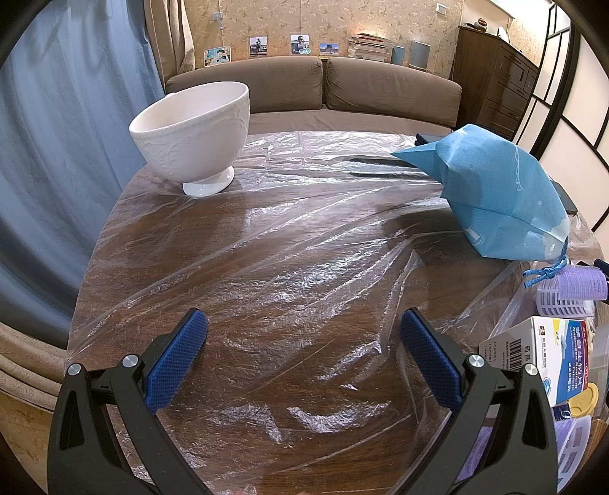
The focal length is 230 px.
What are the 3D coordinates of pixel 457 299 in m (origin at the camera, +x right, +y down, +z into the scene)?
(0.103, 0.033, 0.129)

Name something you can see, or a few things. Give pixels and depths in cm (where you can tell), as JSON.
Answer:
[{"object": "crumpled blue non-woven drawstring bag", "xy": [499, 190]}, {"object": "round wooden counter", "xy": [267, 244], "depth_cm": 15.8}, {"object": "white embossed ceramic footed bowl", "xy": [192, 133], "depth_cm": 12.7}]

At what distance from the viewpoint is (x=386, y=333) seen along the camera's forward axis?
11.9 cm

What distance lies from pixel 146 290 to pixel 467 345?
213mm

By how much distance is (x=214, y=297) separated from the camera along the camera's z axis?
134 millimetres

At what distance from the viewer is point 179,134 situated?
123mm

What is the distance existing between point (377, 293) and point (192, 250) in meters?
0.128

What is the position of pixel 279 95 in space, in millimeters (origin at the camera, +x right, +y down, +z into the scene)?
(-114, -756, 961)

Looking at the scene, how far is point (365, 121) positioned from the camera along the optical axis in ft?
3.287

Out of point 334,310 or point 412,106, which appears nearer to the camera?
point 334,310

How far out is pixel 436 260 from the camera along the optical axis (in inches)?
5.84

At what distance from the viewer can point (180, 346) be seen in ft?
0.282

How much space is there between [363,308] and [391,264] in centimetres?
3.9

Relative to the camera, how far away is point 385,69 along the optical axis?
34.64 inches

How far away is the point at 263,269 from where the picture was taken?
0.146 m

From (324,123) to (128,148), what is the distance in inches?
34.43

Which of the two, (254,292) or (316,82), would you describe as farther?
(316,82)

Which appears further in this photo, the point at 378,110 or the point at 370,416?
the point at 378,110
